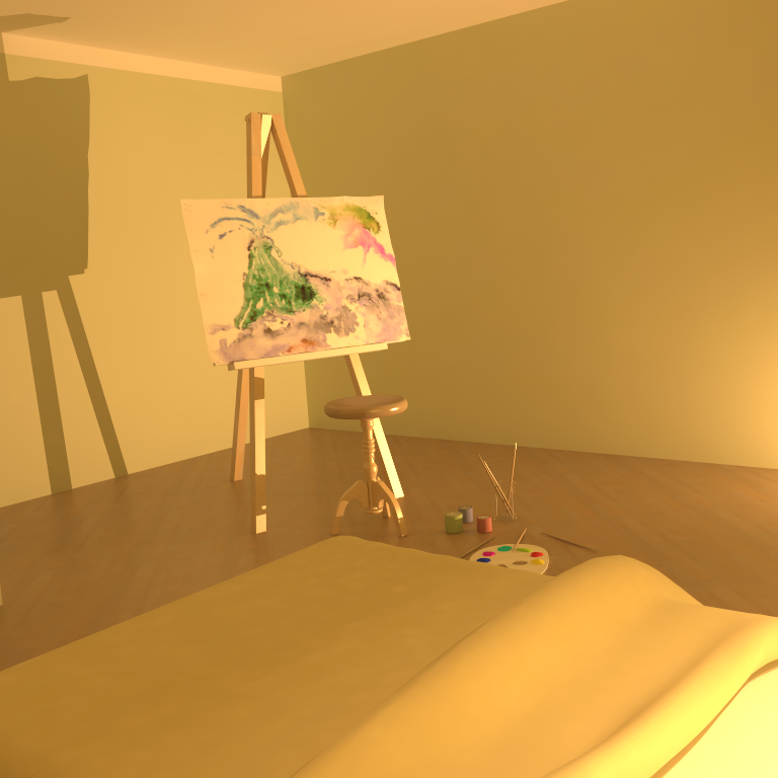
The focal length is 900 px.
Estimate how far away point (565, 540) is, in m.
3.46
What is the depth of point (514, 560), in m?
3.29
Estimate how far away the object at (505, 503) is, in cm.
381.8
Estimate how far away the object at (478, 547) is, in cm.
346.1
